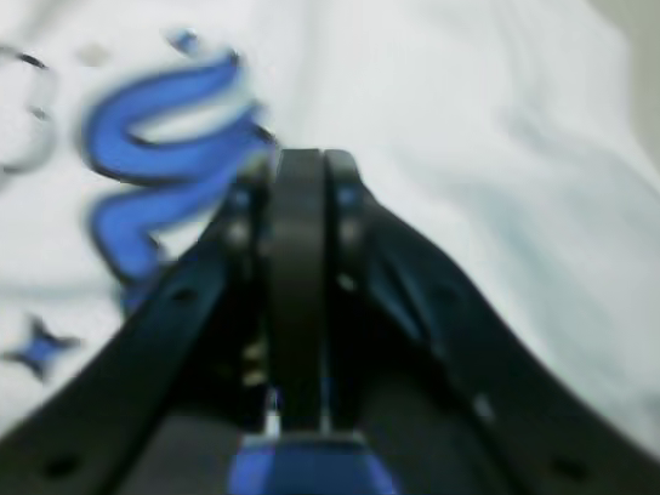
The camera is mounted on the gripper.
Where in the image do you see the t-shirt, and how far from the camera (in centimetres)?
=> <487, 160>, 25.4 cm
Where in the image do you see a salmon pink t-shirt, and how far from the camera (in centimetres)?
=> not in view
